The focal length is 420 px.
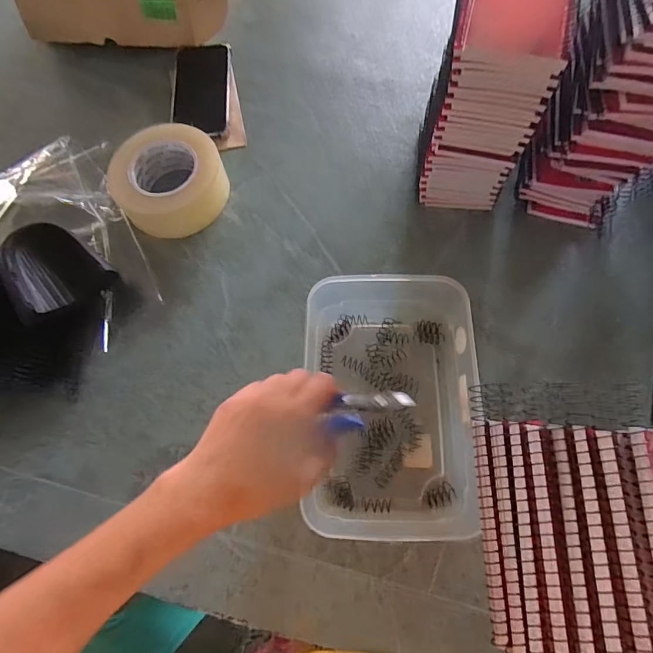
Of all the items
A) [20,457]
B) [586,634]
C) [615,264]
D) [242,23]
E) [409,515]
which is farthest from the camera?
[242,23]

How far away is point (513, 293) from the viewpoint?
0.484 metres

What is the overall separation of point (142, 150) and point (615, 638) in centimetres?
60.4

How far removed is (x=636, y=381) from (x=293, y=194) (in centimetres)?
44.2

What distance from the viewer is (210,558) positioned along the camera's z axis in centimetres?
39.5

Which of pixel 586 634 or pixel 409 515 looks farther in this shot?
pixel 409 515

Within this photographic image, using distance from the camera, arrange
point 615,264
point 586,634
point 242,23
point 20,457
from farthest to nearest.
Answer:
point 242,23
point 615,264
point 20,457
point 586,634

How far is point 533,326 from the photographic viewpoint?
0.464m

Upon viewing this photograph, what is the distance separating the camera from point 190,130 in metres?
0.510

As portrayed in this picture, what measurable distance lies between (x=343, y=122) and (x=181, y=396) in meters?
0.430

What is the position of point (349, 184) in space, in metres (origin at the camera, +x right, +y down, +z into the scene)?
(0.030, -0.187, 0.544)

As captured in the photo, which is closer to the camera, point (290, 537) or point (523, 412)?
point (523, 412)

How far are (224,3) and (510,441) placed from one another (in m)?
0.722

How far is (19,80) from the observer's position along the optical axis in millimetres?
676

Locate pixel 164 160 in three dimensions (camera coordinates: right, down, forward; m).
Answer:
(-0.212, -0.217, 0.541)

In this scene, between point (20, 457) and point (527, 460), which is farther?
point (20, 457)

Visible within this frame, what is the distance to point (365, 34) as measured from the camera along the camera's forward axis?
657 millimetres

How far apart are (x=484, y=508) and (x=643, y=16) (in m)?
0.384

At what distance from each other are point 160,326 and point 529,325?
42.1cm

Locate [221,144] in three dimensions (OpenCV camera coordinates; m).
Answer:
(-0.144, -0.249, 0.568)

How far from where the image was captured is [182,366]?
18.24 inches

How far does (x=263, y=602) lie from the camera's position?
38.2 centimetres

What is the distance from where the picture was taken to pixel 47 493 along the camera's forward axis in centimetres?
42.2
